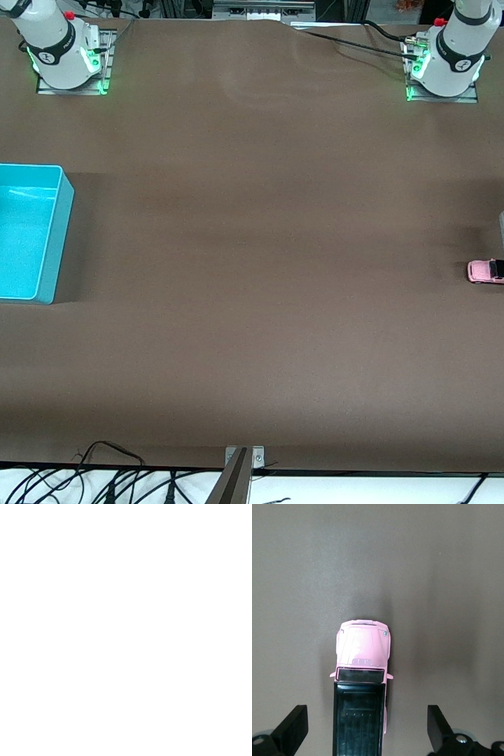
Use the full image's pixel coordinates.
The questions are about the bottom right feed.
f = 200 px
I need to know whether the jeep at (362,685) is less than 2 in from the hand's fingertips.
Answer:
Yep
